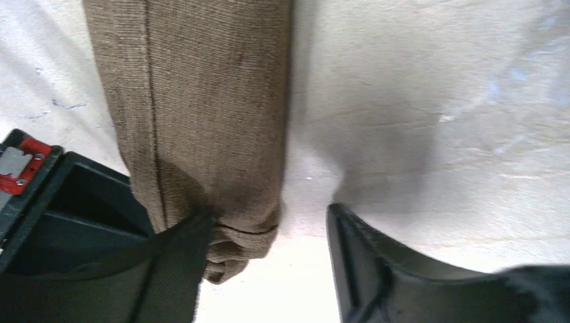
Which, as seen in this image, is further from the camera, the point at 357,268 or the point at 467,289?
the point at 357,268

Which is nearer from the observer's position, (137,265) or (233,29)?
(137,265)

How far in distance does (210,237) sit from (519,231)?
0.465ft

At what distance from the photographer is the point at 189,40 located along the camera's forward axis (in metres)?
0.097

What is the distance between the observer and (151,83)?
4.04 inches

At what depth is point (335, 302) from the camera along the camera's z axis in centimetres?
19.6

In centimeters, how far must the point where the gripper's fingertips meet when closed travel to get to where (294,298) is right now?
9.5

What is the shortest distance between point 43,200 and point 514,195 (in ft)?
0.615

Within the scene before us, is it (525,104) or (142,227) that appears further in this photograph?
(142,227)

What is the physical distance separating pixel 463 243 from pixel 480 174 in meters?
0.040

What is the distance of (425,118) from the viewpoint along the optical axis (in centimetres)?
11.4

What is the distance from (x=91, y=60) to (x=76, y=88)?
0.026m

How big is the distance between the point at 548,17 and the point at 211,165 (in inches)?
4.97

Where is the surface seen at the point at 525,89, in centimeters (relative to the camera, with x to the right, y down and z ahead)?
(8.1, -2.6, 9.8)

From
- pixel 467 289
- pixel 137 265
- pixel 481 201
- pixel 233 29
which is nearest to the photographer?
pixel 467 289

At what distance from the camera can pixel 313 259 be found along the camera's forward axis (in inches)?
7.07

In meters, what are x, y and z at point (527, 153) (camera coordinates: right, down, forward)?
(0.091, -0.004, 0.109)

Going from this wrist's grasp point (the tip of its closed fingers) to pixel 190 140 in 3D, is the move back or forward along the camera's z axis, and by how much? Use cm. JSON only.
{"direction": "back", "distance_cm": 3.2}

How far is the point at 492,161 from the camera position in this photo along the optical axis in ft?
0.375

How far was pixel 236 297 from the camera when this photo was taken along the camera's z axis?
23.5 cm

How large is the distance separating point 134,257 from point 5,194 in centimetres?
5.8

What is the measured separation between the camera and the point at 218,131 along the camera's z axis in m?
0.116

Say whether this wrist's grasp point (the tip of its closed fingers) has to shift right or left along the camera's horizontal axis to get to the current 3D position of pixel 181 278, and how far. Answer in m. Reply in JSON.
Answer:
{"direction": "left", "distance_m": 0.031}

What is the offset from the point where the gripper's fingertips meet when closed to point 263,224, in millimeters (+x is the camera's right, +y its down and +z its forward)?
(-6, 7, 4)

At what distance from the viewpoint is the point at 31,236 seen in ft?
0.357

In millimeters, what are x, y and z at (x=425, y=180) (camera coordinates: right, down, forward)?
(61, 7, 128)

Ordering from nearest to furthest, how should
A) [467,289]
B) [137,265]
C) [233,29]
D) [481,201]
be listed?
[467,289], [137,265], [233,29], [481,201]
